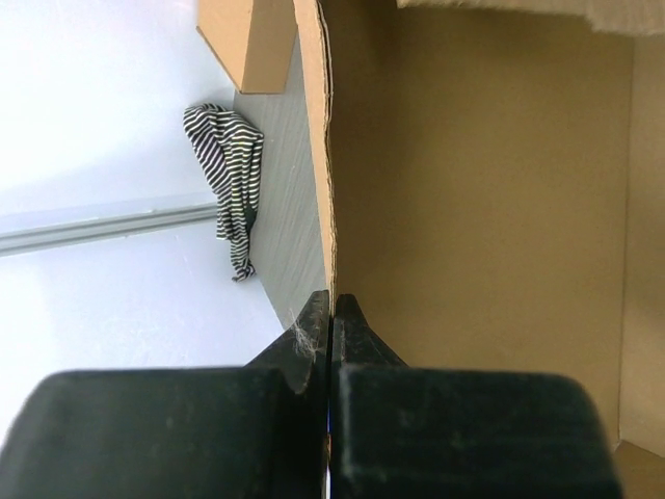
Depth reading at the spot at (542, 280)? 211mm
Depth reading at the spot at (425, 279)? 189mm
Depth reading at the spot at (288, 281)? 655mm
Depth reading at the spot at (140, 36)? 582mm
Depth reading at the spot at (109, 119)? 653mm
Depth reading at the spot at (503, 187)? 194mm
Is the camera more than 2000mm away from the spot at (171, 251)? nope
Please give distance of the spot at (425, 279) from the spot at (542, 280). 70mm
